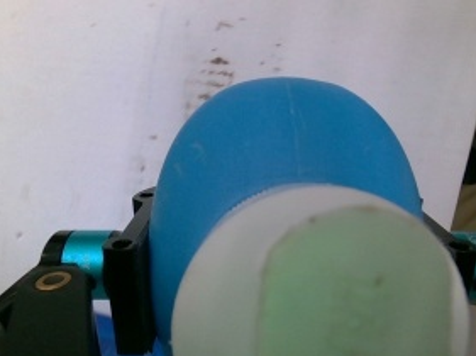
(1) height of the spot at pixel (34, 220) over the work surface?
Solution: The spot at pixel (34, 220) is 0 millimetres above the work surface.
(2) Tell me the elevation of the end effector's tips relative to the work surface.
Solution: The tool tip's height over the work surface is 236 millimetres.
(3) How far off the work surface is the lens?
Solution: The lens's height over the work surface is 350 millimetres.
